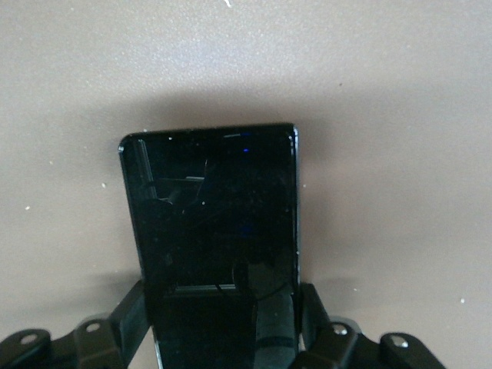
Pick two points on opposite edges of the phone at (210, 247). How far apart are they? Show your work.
True span ≈ 6.8 cm
Opposite edges: (137, 248), (297, 246)
Span in pixels = √((297 − 137)² + (248 − 246)²) = 160 px
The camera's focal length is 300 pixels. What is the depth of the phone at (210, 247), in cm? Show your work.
Depth = focal length × true span / span in pixels = 300 × 6.8 / 160 = 12.8 cm
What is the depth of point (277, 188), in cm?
11.8
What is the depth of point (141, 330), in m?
0.138
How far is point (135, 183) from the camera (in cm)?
11.8
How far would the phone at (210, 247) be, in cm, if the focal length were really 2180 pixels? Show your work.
Depth = focal length × true span / span in pixels = 2180 × 6.8 / 160 = 92.7 cm
